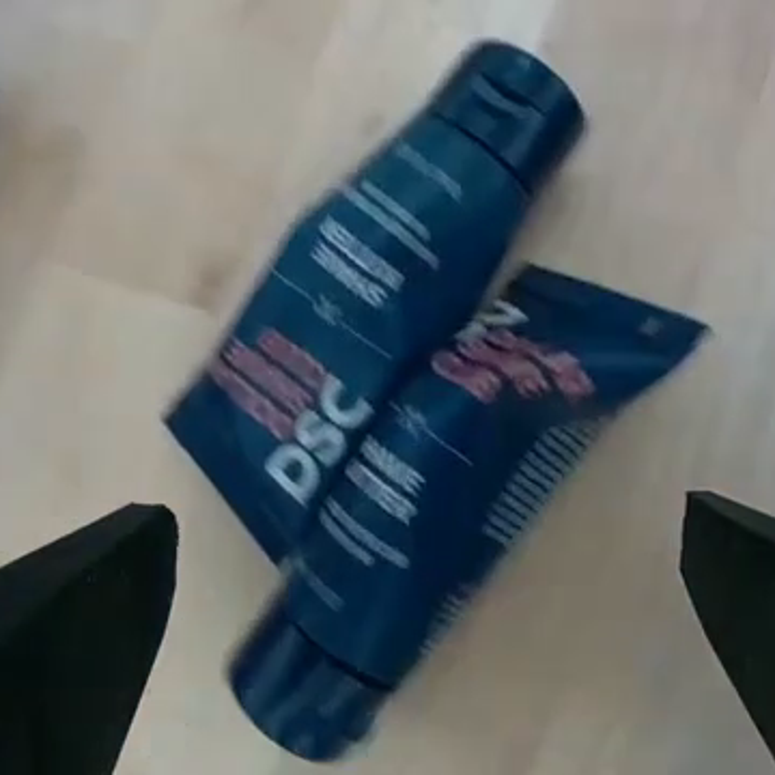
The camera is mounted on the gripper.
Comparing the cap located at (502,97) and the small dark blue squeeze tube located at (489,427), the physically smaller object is the cap.
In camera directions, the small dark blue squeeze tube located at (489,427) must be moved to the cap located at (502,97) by 0.4 cm right, 5.8 cm up and 0.8 cm forward.
